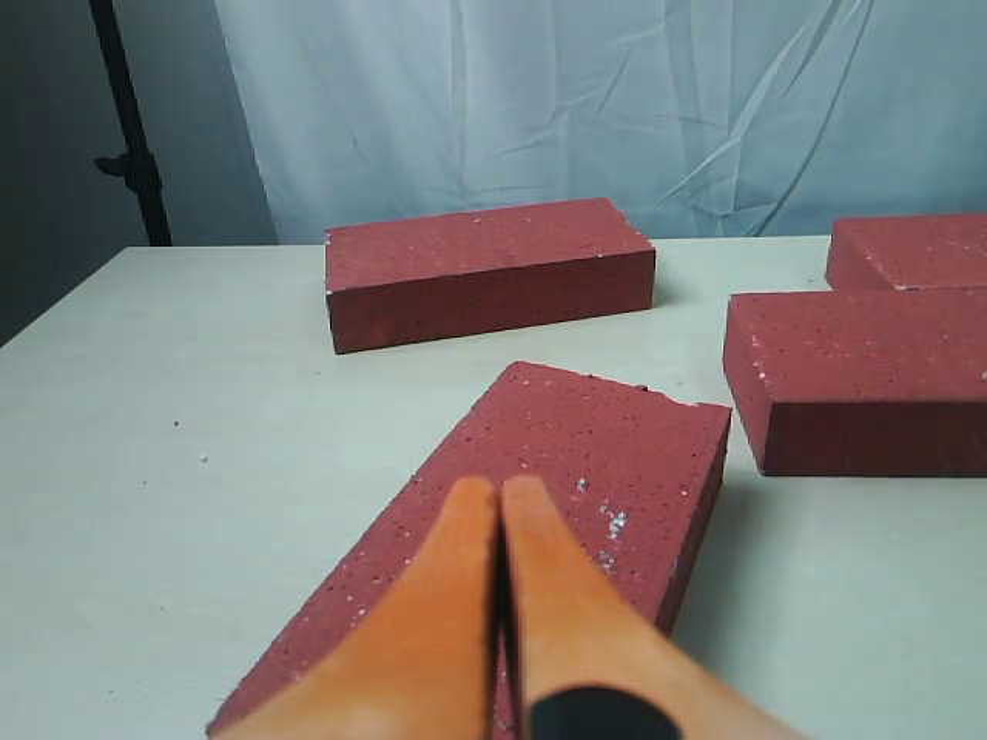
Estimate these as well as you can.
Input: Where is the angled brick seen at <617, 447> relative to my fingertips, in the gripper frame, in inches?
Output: right by 2.3 inches, then down by 4.0 inches, then forward by 8.4 inches
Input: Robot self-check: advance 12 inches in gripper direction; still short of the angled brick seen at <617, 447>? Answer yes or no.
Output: no
